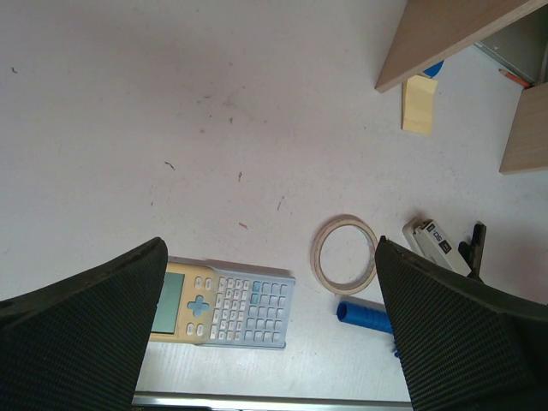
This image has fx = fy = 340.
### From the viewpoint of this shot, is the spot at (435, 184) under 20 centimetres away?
no

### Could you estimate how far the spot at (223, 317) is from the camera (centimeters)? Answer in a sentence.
The spot at (223, 317) has a depth from the camera of 34.7 centimetres.

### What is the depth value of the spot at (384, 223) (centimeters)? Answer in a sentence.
The camera sees the spot at (384, 223) at a depth of 43.8 centimetres.

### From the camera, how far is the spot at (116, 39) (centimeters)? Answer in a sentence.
Measured from the camera, the spot at (116, 39) is 33.6 centimetres away.

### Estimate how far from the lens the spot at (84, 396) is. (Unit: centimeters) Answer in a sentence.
From the look of it, the spot at (84, 396) is 8.5 centimetres from the camera.

